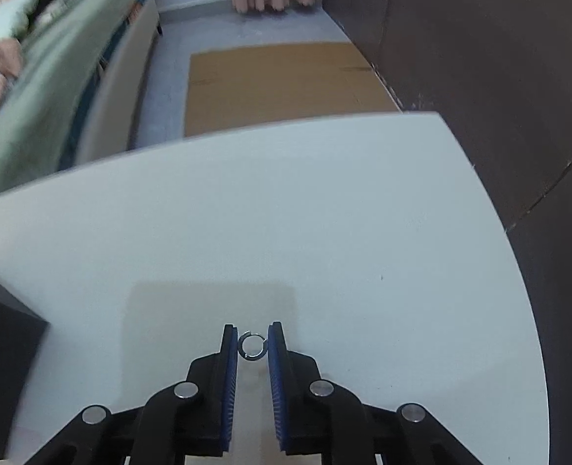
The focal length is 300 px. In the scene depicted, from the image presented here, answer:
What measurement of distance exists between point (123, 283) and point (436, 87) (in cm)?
84.7

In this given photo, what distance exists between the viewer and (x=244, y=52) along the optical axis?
106.1cm

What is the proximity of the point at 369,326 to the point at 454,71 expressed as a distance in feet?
2.416

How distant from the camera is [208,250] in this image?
171 millimetres

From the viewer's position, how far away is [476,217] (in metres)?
0.182

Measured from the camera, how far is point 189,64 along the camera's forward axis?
1.033 metres

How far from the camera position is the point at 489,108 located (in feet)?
1.689

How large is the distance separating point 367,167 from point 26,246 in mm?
261

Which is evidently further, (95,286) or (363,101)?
(363,101)

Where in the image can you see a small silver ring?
[253, 346]

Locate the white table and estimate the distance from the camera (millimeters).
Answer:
(300,222), 180 millimeters

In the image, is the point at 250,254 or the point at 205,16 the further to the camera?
the point at 205,16

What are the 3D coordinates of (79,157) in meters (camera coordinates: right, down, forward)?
(-0.366, -0.144, 0.444)

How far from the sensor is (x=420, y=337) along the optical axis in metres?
0.149

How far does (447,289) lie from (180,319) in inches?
6.12

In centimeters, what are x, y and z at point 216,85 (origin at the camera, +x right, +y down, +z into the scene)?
(-22.8, -51.5, 94.9)

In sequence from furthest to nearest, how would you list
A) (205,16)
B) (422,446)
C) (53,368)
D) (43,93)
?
1. (205,16)
2. (43,93)
3. (53,368)
4. (422,446)

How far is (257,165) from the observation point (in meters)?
0.200

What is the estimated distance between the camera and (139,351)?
143mm
